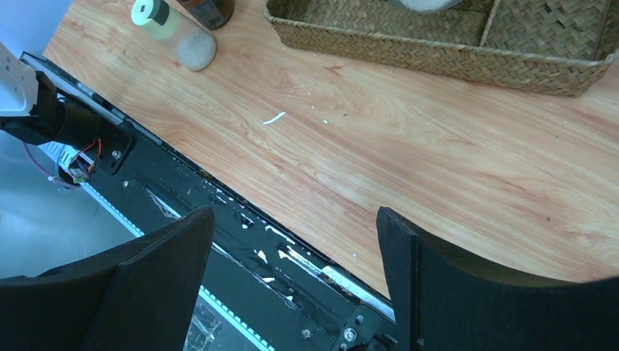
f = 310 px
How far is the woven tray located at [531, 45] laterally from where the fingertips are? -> Right: 242 mm
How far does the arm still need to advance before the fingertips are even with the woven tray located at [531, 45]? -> About 233 mm
